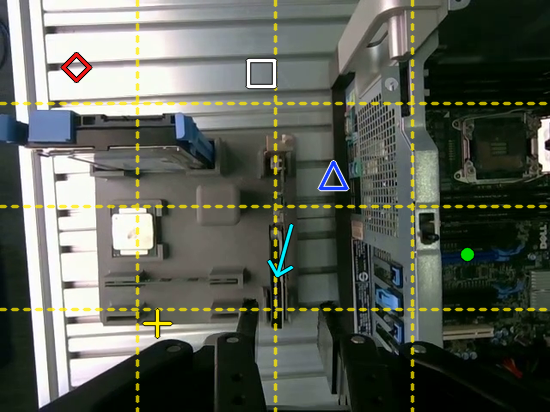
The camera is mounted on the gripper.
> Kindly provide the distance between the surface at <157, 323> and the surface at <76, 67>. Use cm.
~29.7 cm.
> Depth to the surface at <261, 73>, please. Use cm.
~37.5 cm.
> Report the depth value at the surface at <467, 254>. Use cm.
~35.9 cm.
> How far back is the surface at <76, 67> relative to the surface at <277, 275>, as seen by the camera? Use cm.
~6.9 cm.
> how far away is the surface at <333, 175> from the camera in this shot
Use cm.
~38.0 cm.
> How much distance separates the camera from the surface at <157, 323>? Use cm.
~37.1 cm.
